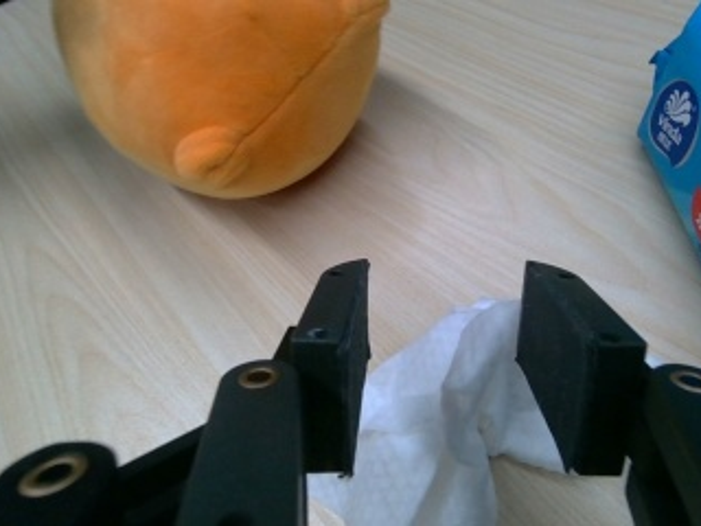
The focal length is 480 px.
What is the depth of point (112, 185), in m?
0.256
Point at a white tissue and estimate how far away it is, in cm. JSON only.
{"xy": [452, 413], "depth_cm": 12.3}
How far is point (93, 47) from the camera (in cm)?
17.9
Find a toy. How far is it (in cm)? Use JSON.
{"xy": [222, 82], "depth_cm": 16.9}
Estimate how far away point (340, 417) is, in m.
0.075
